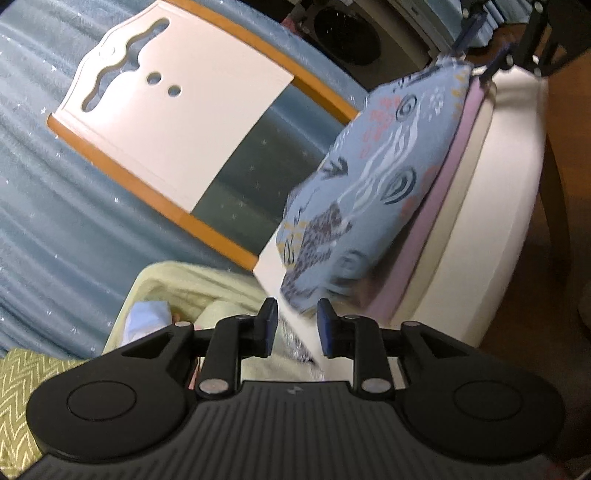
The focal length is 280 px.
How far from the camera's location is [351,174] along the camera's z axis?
9.79 inches

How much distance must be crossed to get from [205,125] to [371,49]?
1.334m

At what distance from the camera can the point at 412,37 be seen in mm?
1082

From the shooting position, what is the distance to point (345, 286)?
0.661ft

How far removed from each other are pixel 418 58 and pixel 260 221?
1.283m

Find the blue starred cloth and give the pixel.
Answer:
[55,207]

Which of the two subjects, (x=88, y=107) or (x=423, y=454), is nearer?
(x=423, y=454)

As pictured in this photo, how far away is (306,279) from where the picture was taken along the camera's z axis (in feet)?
0.755

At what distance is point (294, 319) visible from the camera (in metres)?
0.256

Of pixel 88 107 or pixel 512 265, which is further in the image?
pixel 88 107

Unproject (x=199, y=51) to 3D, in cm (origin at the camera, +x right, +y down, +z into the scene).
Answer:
(-18.0, -35.2, 38.6)

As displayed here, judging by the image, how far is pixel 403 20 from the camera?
1030 millimetres

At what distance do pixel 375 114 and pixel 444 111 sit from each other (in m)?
0.106

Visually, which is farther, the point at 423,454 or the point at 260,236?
the point at 260,236

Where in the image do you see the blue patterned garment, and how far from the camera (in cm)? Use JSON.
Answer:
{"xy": [366, 192], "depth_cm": 21.6}

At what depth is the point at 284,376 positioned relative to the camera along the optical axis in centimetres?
36.8

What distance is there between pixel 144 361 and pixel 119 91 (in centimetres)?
48.3

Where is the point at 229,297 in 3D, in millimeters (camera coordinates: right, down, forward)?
(-147, 110, 565)

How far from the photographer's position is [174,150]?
0.403m
